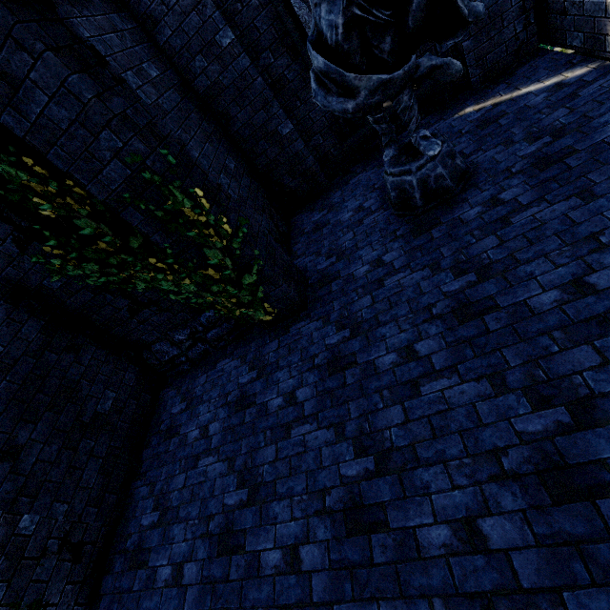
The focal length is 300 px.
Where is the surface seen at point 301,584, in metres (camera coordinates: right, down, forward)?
(-0.03, 2.29, 2.49)

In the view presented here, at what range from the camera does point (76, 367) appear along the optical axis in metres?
4.61

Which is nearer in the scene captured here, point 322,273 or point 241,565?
point 241,565

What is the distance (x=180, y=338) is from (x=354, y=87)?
14.2 ft

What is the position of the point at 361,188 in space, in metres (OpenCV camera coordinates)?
(1.04, -2.14, 5.59)

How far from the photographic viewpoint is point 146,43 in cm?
448

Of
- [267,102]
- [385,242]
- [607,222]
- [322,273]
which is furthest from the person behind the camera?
[267,102]

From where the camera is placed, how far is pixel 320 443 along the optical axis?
3.12 meters

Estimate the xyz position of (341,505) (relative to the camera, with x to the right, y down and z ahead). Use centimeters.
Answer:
(32, 175, 266)

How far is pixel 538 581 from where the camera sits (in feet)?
5.87

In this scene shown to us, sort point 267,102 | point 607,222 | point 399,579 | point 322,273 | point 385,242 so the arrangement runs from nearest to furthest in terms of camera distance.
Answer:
point 399,579 < point 607,222 < point 385,242 < point 322,273 < point 267,102

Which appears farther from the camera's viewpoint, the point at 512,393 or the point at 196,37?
the point at 196,37

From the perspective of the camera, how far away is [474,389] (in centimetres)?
258

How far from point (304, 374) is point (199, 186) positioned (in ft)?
8.23

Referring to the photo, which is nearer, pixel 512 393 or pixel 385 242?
pixel 512 393

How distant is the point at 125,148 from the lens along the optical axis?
9.30ft

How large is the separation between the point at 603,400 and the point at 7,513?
575cm

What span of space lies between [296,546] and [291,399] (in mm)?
1404

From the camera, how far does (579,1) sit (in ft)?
12.7

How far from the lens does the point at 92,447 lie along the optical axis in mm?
4340

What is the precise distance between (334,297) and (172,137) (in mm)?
2720

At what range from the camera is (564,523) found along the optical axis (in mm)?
1859

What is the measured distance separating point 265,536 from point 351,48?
4.89m
